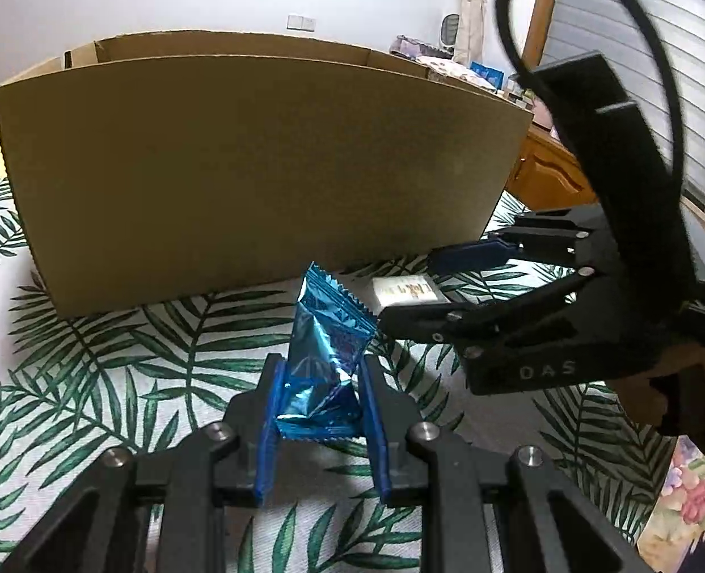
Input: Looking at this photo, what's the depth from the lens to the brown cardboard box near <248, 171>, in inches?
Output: 5.4 in
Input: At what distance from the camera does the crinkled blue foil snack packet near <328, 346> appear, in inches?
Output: 4.5 in
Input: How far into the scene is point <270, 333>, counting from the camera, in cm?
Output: 17.0 cm
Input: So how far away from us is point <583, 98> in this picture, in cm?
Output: 7.3 cm
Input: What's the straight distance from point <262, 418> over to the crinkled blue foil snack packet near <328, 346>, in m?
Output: 0.035 m
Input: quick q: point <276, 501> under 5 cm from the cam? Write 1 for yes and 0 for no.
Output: 0
